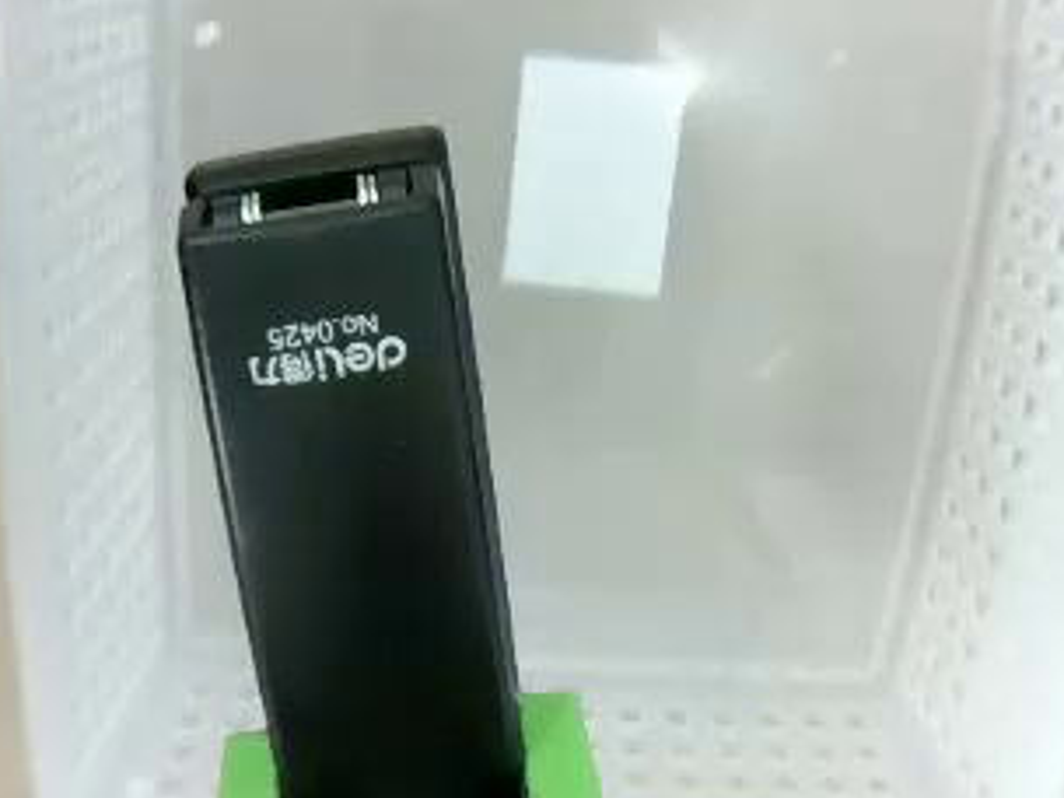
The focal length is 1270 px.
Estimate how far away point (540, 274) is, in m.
0.277
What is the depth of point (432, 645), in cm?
13.2
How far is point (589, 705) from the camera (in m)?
0.307
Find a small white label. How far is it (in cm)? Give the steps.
Pixel: (600, 124)
Edges: (587, 288), (610, 62)
Size in the image = sqrt((610 - 587)**2 + (288 - 62)**2) = 227 px
Real size ~ 5.0 cm
Distance from the camera = focal length * real size / size in the image = 1270 * 5.0 / 227 = 28.0 cm
